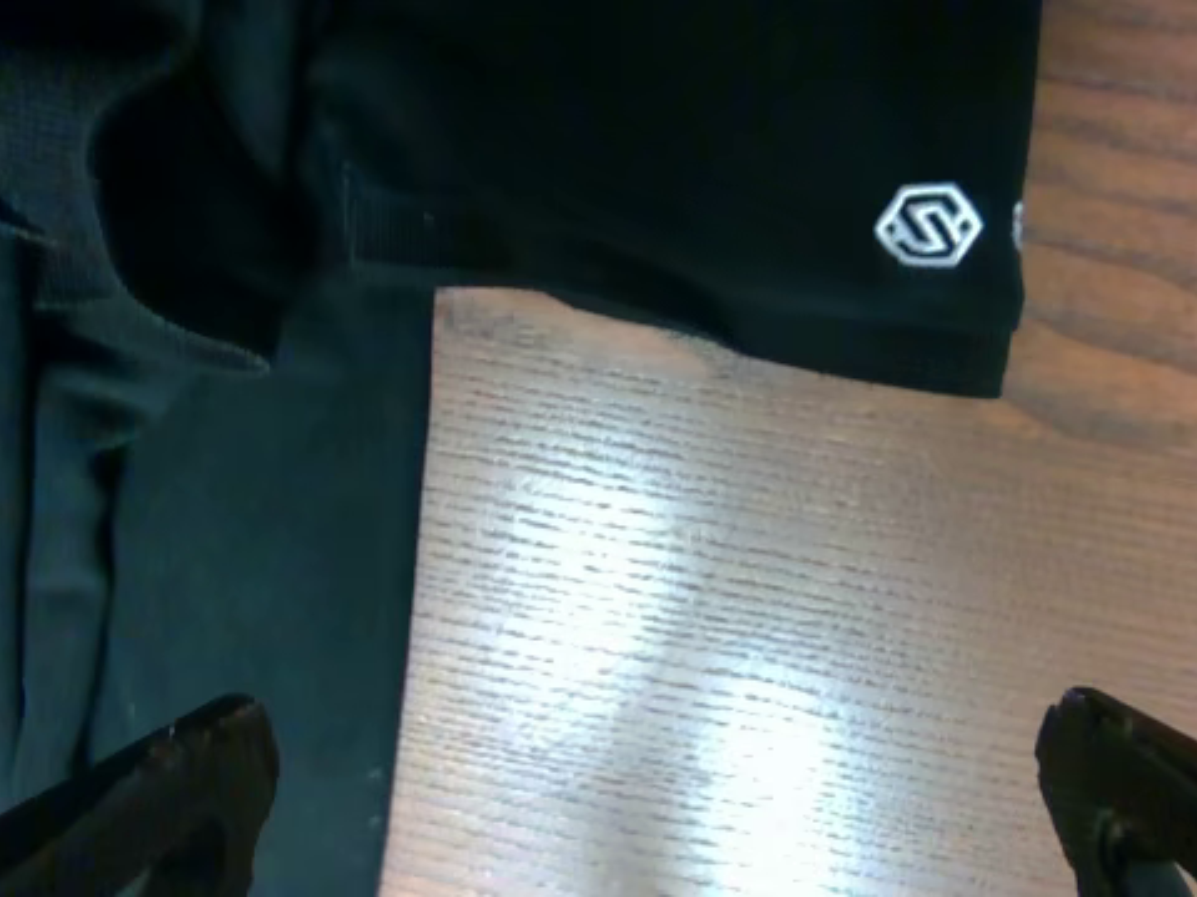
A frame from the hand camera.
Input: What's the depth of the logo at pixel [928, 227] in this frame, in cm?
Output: 15.9 centimetres
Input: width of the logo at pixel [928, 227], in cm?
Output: 1.8 centimetres
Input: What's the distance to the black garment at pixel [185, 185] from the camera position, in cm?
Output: 12.6 centimetres
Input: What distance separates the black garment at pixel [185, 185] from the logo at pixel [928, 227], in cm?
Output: 13.1 centimetres
